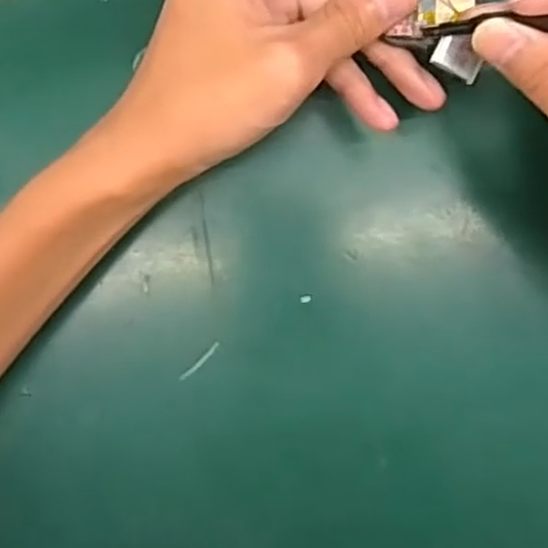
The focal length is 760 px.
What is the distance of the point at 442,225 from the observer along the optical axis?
33.6cm

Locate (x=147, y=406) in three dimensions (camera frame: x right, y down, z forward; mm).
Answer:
(-56, 56, 334)

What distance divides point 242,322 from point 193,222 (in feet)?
0.160

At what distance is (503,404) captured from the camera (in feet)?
1.105

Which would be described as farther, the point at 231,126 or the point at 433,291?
the point at 433,291

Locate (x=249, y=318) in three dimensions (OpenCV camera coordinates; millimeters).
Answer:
(-11, 19, 337)

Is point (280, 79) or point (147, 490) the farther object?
point (147, 490)

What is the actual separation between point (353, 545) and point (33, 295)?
0.167 m

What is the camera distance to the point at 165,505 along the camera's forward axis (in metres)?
0.335

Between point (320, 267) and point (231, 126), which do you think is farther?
point (320, 267)

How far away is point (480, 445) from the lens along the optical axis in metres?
0.337

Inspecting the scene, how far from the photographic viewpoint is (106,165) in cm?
27.5

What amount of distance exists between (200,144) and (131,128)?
0.092 feet

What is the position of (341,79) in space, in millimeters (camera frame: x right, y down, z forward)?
(27, -79, 301)

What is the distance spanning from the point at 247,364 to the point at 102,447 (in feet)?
0.235

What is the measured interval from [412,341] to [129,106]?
0.157 meters

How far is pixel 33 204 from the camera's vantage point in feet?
0.901

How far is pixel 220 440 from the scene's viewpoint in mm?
337

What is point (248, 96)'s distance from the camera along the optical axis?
10.33 inches

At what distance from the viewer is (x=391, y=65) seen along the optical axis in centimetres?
30.2

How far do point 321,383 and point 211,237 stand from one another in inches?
3.09
